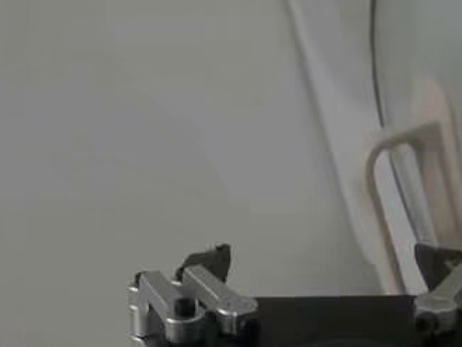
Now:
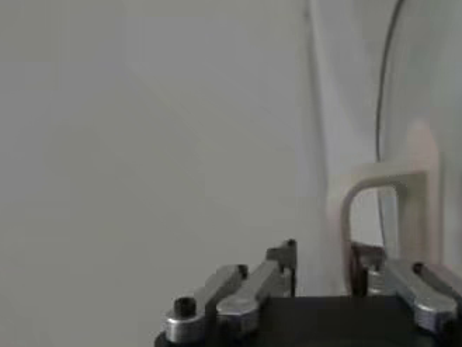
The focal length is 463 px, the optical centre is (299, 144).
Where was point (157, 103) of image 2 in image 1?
[159, 116]
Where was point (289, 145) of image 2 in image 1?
[290, 133]
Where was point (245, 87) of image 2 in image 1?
[238, 87]
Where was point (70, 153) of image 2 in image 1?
[87, 178]
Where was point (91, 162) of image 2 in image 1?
[108, 182]
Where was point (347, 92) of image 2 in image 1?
[334, 71]
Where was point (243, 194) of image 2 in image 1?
[255, 188]
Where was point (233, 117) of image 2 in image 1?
[232, 116]
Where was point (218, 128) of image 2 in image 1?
[220, 130]
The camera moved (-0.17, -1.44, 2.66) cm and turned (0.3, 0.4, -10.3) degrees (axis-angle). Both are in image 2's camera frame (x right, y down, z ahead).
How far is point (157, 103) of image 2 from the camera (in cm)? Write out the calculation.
Match in image 1: (159, 116)
Lens distortion: small
Without the rotation = (159, 116) rotated by (-0.3, -0.4, 10.3) degrees = (163, 93)
Parallax in y = 93 - 103 = -10 px
Pixels from centre = 93 - 144 = -51 px
Depth = (focal length * move down - pixels from centre * move ahead) / parallax = (463 * (-1.44) - (-51) * 2.66) / (-10) = (-666.72 - (-135.66)) / (-10) = -531.06 / (-10) = 53.1 cm
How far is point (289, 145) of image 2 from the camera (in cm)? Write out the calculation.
Match in image 1: (290, 133)
Lens distortion: small
Without the rotation = (290, 133) rotated by (-0.3, -0.4, 10.3) degrees = (289, 134)
Parallax in y = 134 - 145 = -11 px
Pixels from centre = 134 - 144 = -10 px
Depth = (focal length * move down - pixels from centre * move ahead) / parallax = (463 * (-1.44) - (-10) * 2.66) / (-11) = (-666.72 - (-26.6)) / (-11) = -640.12 / (-11) = 58.2 cm
